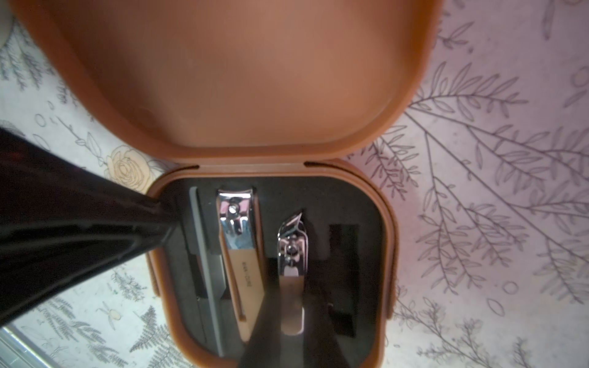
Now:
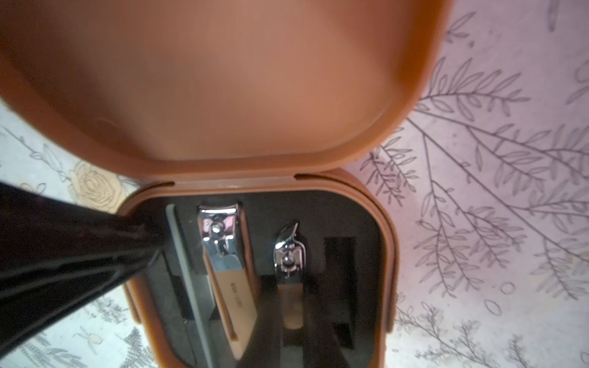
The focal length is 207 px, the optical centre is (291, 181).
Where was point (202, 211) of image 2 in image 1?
[220, 194]
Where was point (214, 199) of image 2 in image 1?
[232, 182]
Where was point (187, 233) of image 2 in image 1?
[206, 213]
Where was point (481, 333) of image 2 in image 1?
[484, 333]
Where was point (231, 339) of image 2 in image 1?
[239, 320]
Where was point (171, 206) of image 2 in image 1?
[194, 188]
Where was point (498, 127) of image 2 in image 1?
[498, 127]
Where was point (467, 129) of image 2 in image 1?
[467, 128]
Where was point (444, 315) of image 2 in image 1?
[446, 312]
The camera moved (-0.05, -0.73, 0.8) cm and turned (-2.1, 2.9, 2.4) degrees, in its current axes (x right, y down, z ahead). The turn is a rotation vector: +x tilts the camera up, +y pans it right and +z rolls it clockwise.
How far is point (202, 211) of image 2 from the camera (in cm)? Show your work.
Match in image 1: (220, 194)
Lens distortion: small
Without the rotation = (220, 194) rotated by (2.1, -2.9, -2.4) degrees = (209, 190)
Disparity in y = 190 − 211 = -21 px
Pixels from centre = 190 − 181 = 9 px
Depth = (focal length × move down − pixels from centre × move ahead) / disparity = (207 × (-0.73) − 9 × 0.8) / (-21) = (-151.11 − 7.2) / (-21) = -158.31 / (-21) = 7.5 cm
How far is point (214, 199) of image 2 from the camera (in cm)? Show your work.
Match in image 1: (232, 182)
Lens distortion: small
Without the rotation = (232, 182) rotated by (2.1, -2.9, -2.4) degrees = (220, 177)
Disparity in y = 177 − 199 = -22 px
Pixels from centre = 177 − 181 = -4 px
Depth = (focal length × move down − pixels from centre × move ahead) / disparity = (207 × (-0.73) − (-4) × 0.8) / (-22) = (-151.11 − (-3.2)) / (-22) = -147.91 / (-22) = 6.7 cm
